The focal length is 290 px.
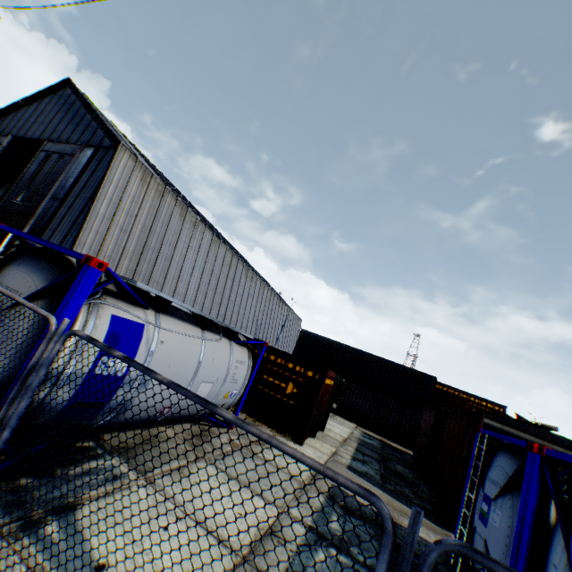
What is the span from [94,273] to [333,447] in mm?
12417

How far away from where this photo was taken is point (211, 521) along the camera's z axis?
4.52 metres

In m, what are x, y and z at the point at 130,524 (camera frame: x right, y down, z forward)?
(-2.07, 3.16, 3.80)

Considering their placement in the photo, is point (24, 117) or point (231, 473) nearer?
point (231, 473)

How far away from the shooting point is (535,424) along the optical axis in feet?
29.9

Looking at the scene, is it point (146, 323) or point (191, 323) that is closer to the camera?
point (146, 323)

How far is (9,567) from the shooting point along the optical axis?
2.70 metres

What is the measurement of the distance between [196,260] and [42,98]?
1955 centimetres

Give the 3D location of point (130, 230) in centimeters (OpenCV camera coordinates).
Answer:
(-1069, -385, 1972)

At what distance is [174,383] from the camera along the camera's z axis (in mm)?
2551

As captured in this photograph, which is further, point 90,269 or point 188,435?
point 188,435

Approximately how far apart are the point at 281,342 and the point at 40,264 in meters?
46.4

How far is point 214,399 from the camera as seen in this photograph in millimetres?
8000

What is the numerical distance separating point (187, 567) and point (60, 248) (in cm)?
464

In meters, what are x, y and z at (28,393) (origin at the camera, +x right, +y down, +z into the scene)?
(-2.71, 1.13, 3.00)

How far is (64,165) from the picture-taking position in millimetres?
20016

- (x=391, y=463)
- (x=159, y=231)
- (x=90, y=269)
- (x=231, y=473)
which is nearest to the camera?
(x=90, y=269)

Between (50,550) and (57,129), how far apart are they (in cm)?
2929

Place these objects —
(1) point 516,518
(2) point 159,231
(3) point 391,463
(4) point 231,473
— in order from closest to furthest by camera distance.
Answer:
(1) point 516,518 < (4) point 231,473 < (3) point 391,463 < (2) point 159,231

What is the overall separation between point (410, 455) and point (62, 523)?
21661 mm

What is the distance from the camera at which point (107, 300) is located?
4.63 m

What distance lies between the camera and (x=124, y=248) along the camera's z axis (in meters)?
19.3

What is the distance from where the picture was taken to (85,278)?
155 inches
